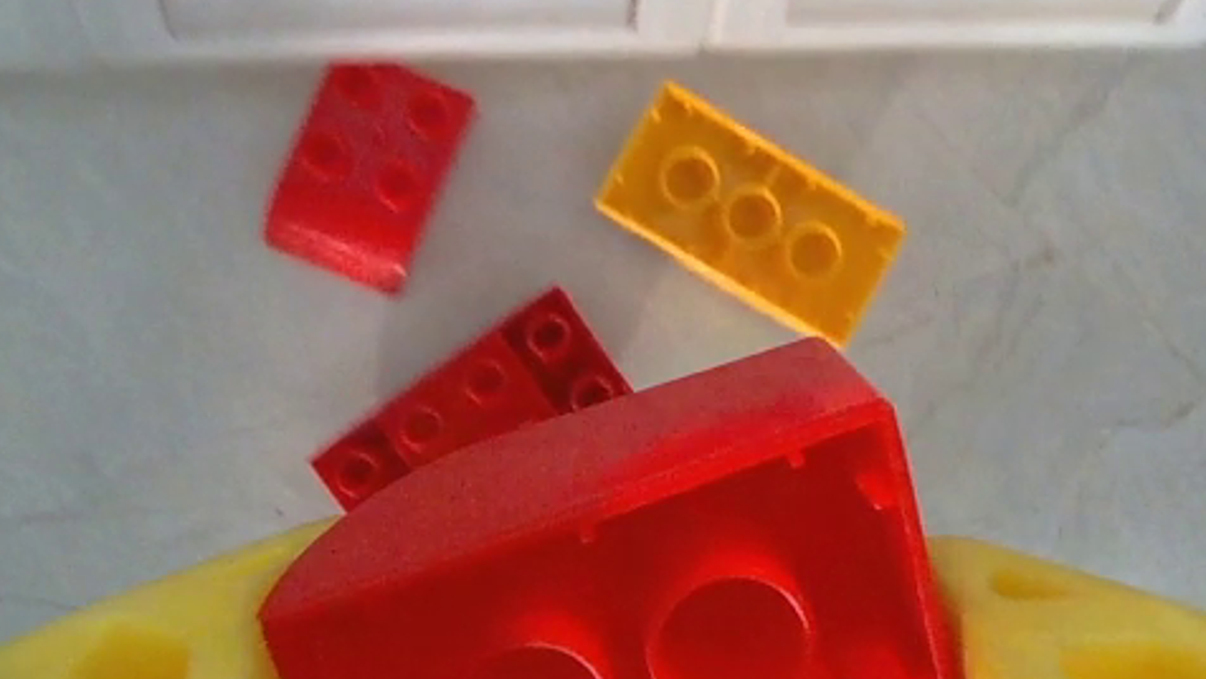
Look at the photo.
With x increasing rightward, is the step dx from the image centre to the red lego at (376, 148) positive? No.
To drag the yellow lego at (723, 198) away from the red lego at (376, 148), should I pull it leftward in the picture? No.
